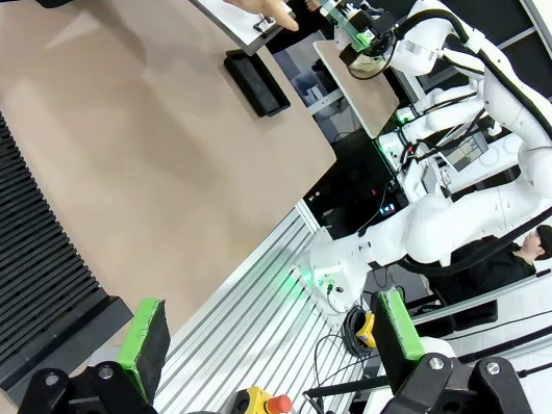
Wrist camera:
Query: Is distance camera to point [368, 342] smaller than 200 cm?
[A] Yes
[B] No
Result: A
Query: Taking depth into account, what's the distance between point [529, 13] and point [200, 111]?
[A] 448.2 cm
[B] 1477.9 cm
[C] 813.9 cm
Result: A
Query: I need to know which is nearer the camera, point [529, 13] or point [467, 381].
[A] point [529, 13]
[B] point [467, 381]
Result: B
